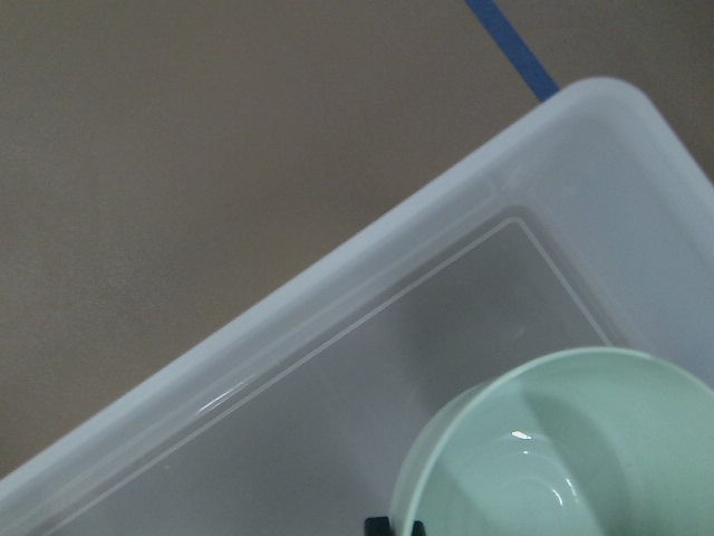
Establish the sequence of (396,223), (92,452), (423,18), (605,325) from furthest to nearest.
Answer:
(423,18) → (605,325) → (92,452) → (396,223)

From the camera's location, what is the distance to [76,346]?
25.3 centimetres

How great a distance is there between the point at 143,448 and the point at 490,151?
205 millimetres

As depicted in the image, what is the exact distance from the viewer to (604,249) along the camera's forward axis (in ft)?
0.70

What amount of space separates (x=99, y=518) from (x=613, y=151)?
265mm

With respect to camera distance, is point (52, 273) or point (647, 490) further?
point (52, 273)

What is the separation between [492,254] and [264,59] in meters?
0.14

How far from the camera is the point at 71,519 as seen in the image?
0.24m

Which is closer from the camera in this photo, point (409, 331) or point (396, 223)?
point (396, 223)

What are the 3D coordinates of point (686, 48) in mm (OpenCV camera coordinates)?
(146, -99, 229)

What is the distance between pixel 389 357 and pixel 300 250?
0.212ft

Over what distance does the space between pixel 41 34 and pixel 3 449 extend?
212 mm

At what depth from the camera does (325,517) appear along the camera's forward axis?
9.15 inches

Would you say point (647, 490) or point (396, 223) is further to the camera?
point (647, 490)

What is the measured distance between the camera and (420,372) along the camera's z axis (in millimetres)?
232

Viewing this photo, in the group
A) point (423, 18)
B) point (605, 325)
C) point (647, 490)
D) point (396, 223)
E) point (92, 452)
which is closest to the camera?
point (396, 223)

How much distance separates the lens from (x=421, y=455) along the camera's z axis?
16.8cm

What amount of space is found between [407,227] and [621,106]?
0.06 metres

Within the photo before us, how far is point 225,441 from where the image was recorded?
0.787 ft

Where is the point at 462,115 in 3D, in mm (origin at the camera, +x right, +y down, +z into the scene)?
(48, -72, 239)

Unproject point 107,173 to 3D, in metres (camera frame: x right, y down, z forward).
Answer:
(-0.124, -0.048, 0.258)

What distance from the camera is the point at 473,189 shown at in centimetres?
15.5

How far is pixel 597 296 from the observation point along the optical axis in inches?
8.84
